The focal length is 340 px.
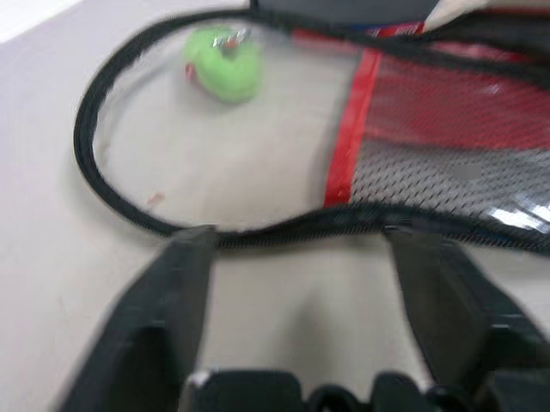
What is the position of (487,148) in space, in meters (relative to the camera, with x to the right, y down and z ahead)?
(0.093, -0.026, 0.149)

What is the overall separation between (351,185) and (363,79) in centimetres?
7.9

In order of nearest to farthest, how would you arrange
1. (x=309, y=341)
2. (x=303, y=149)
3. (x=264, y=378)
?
(x=264, y=378) < (x=309, y=341) < (x=303, y=149)

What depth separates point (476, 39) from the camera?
0.187 meters

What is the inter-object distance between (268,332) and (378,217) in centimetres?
5.6

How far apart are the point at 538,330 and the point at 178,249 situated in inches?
2.95

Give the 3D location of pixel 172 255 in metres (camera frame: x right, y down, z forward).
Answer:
(-0.024, 0.011, 0.078)

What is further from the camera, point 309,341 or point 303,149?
point 303,149

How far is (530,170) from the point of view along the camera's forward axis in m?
0.138

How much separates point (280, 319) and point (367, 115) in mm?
109

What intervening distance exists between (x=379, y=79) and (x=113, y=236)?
6.14 inches

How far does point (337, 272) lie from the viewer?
11.8cm

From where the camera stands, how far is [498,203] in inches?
5.02

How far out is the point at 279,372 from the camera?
0.199 feet

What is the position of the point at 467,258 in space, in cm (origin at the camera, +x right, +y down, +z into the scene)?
(4.2, 1.1, 7.3)

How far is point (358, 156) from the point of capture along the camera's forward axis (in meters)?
0.150

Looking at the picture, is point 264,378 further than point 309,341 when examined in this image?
No

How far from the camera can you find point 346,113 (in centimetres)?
16.6

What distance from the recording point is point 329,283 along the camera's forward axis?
11.5 centimetres

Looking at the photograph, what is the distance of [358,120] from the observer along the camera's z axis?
16.1 centimetres

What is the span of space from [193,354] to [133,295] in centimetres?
2.1

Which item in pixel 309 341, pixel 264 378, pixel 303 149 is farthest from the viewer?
pixel 303 149
